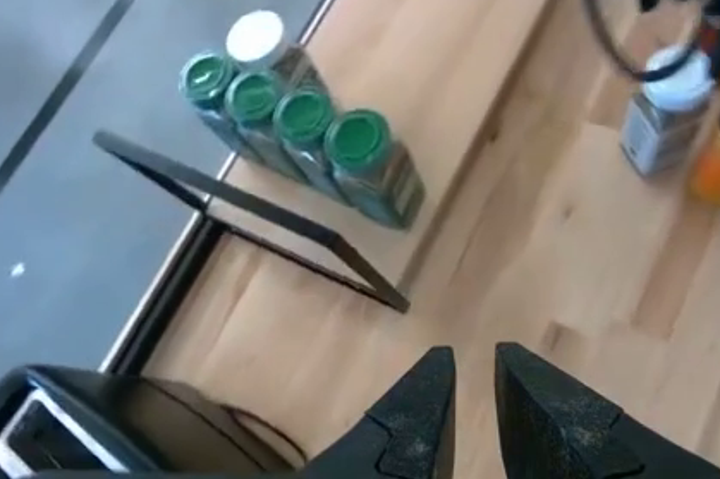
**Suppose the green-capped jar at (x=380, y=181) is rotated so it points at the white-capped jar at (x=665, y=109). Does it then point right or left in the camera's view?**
Right.

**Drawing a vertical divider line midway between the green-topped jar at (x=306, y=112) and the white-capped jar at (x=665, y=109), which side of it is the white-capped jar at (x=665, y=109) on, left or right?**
Right.

